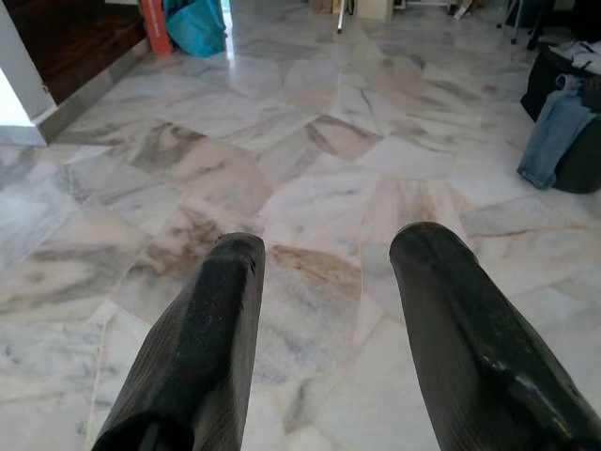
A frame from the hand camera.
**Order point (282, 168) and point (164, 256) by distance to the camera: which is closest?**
Point (164, 256)

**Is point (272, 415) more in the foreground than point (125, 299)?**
Yep

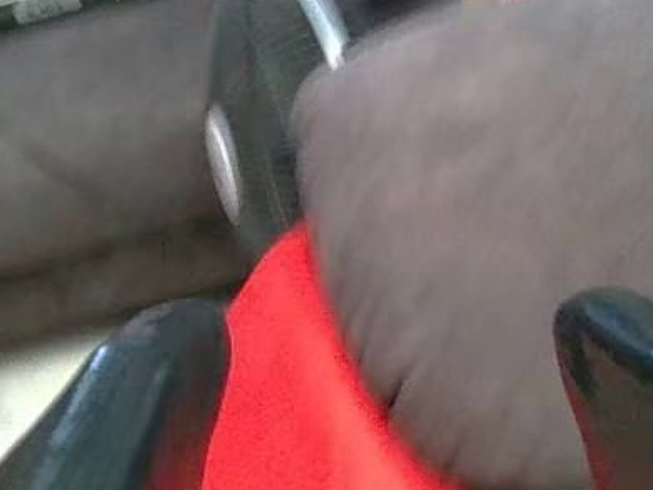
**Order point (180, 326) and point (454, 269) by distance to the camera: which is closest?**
Point (180, 326)

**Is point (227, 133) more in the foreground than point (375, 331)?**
Nope

